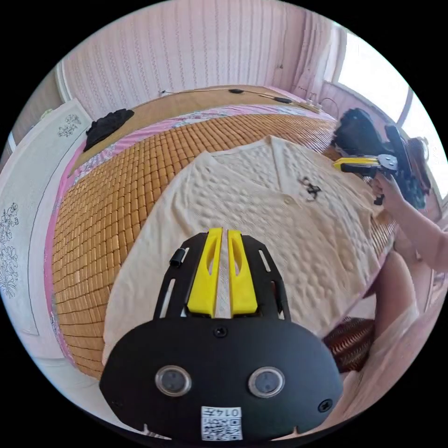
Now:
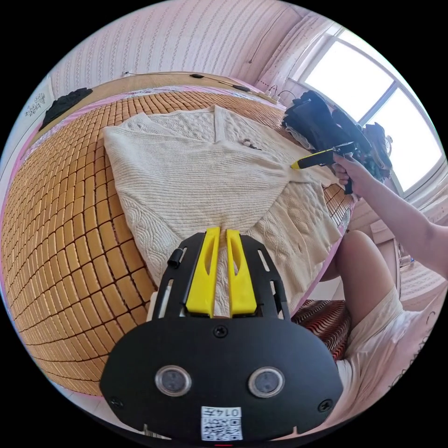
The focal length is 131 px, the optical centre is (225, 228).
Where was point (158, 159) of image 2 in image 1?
[238, 211]
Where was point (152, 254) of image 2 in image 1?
hidden
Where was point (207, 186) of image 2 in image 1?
[280, 237]
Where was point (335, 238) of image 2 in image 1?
[374, 269]
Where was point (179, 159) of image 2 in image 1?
[255, 211]
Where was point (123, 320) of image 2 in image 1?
hidden
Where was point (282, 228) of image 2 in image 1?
[333, 269]
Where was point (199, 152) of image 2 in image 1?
[269, 201]
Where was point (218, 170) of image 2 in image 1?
[287, 219]
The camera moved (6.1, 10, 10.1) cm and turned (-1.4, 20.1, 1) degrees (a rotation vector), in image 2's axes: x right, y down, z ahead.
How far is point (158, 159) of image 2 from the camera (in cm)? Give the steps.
In image 1: (238, 211)
Lens distortion: too large to triangulate
Depth by eye ≈ 25.3 cm
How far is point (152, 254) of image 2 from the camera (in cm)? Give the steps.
In image 1: hidden, so can't triangulate
Depth by eye ≈ 17.6 cm
